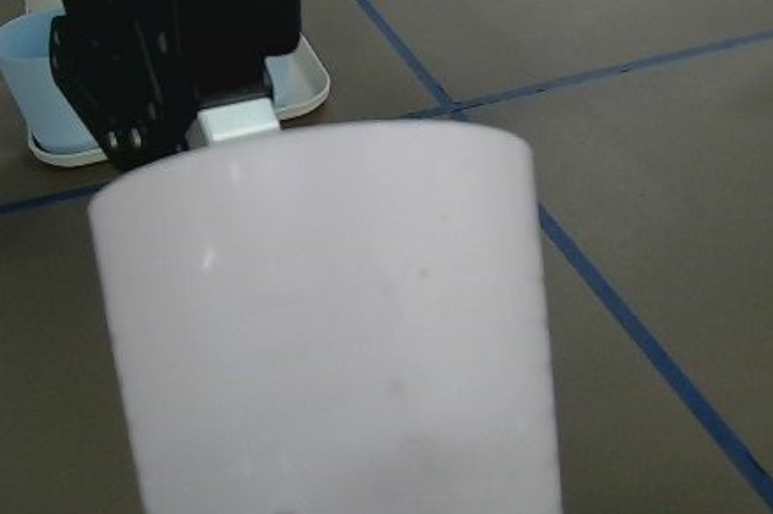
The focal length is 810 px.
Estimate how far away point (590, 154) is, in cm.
52.8
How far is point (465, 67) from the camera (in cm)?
62.9
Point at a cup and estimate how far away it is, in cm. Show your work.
Position in the image: (18, 44)
Edge pixels: (22, 15), (57, 154)
Span in the image = sqrt((57 - 22)**2 + (154 - 15)**2) = 143 px
Actual span ~ 9.8 cm
Distance from the camera = focal length * actual span / span in the image = 810 * 9.8 / 143 = 55.5 cm
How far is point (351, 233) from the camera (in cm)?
11.3
